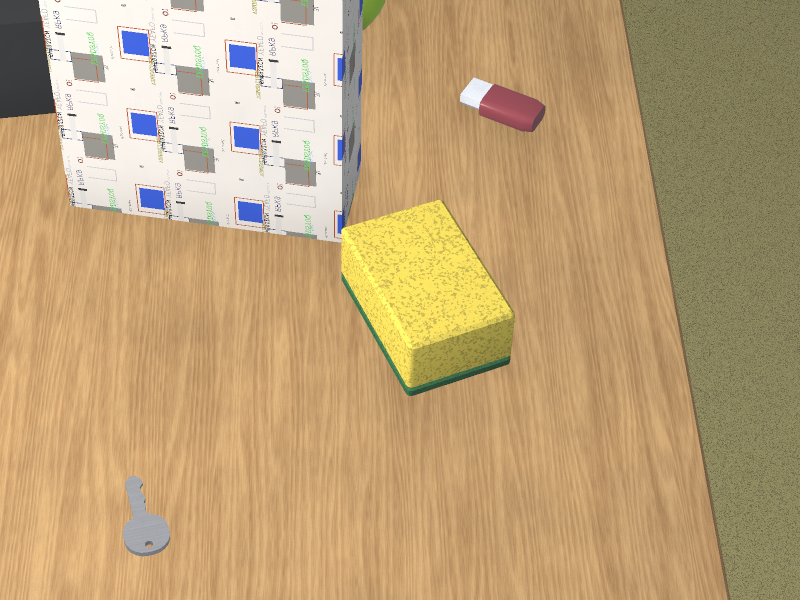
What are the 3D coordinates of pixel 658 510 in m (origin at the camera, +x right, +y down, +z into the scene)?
(0.129, 0.105, 0.919)

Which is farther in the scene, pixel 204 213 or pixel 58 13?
pixel 204 213

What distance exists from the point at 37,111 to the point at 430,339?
314 millimetres

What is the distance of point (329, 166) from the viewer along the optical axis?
39.14 inches

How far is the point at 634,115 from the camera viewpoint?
3.661 feet

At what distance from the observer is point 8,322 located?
39.05 inches

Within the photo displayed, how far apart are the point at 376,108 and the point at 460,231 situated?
15.5 centimetres

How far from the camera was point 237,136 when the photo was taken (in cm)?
98.9

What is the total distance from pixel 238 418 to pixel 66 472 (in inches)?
3.62

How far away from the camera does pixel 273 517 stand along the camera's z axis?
0.910 meters

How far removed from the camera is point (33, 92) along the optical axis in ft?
3.575

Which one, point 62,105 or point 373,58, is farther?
point 373,58

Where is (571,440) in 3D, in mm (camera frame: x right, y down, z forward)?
(88, 72, 947)

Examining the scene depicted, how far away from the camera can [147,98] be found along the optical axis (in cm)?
97.9

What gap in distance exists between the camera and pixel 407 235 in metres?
0.986

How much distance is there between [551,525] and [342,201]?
0.223 m

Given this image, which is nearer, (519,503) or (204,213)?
(519,503)

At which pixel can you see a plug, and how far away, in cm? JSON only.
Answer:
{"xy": [503, 105], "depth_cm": 110.0}
